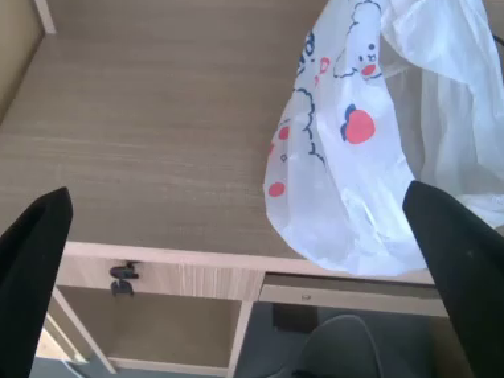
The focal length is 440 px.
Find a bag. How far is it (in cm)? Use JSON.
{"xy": [385, 144], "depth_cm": 33.0}
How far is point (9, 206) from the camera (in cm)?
45.6
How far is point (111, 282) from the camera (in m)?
0.513
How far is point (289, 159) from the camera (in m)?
0.422
